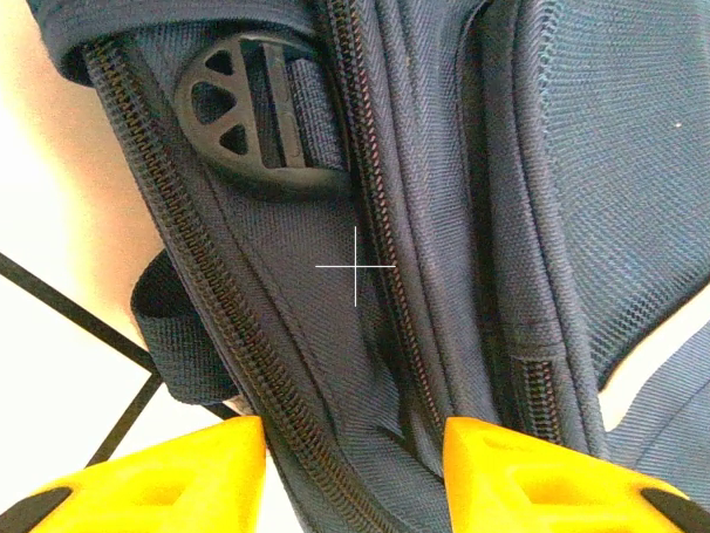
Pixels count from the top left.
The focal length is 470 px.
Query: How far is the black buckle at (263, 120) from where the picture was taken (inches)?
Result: It's about 3.6 in away.
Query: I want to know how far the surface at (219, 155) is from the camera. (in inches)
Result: 3.3 in from the camera.
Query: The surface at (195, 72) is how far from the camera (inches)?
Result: I'd say 3.3 in.
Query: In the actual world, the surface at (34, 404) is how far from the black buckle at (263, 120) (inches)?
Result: About 3.3 in apart.
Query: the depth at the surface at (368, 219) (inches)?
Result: Close to 3.9 in.
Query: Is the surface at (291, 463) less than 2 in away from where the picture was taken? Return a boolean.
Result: false
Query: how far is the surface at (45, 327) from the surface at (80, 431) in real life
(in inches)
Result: Looks like 1.0 in.
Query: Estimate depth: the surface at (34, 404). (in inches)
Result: Estimated at 4.1 in.
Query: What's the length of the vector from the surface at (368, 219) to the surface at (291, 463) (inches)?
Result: 2.1 in
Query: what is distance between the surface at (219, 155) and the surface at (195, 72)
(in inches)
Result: Estimated: 0.6 in.
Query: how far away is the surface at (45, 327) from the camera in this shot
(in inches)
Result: It's 4.2 in away.
